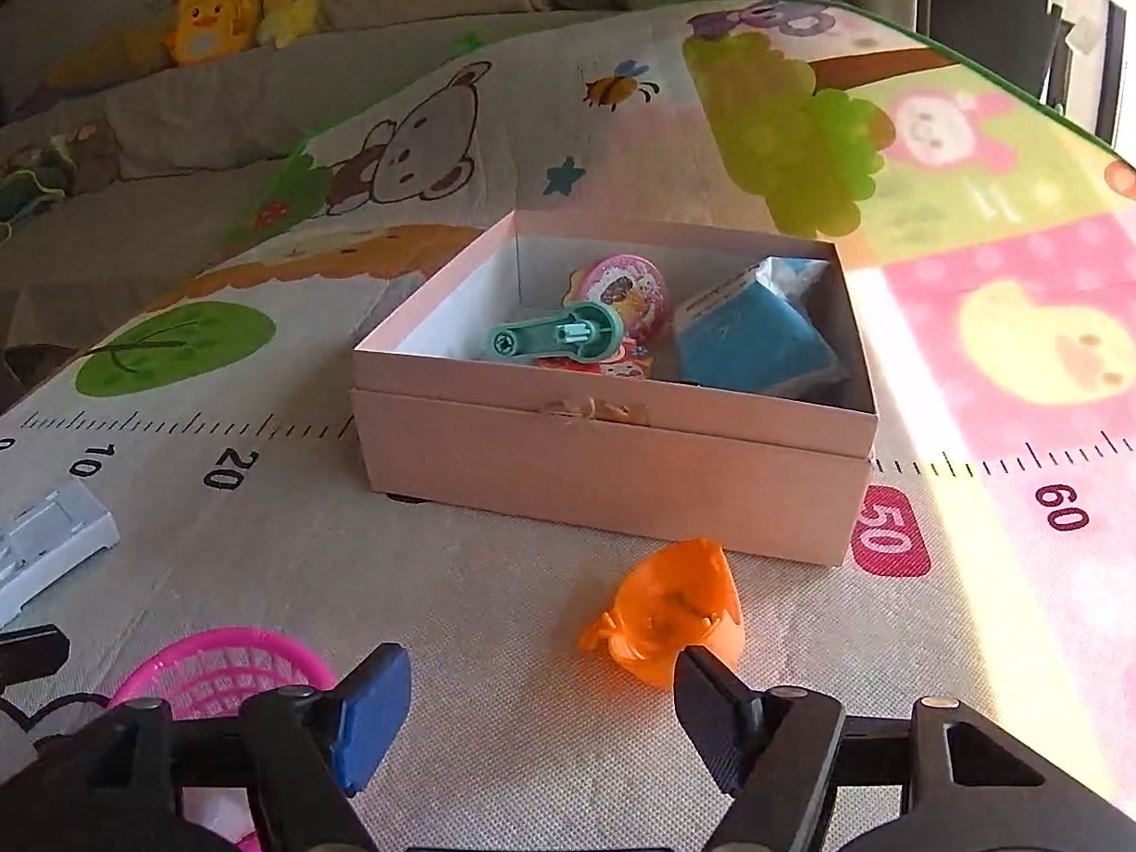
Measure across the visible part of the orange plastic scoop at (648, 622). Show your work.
True size ≈ 5.7 cm
Endpoints: (577, 645), (738, 594)
Apparent size = √((738 − 577)² + (645 − 594)²) = 169 px
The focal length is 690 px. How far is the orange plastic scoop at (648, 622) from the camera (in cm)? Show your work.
Depth = focal length × true size / apparent size = 690 × 5.7 / 169 = 23.3 cm
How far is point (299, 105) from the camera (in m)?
1.26
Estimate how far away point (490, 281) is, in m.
0.38
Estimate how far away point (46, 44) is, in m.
1.49
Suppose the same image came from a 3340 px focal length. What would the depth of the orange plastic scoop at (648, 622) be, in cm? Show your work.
Depth = focal length × true size / apparent size = 3340 × 5.7 / 169 = 112.7 cm
